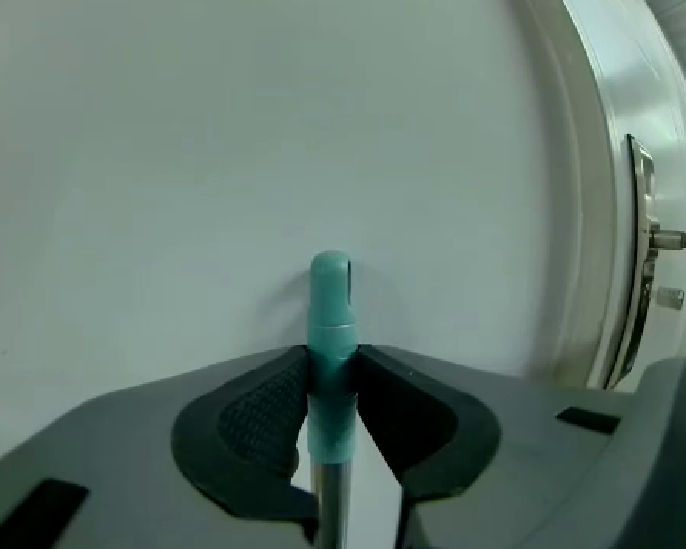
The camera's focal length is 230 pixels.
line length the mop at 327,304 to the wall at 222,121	10.7cm
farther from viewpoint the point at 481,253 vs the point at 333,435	the point at 481,253
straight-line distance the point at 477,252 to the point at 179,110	19.2cm
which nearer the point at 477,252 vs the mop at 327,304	the mop at 327,304
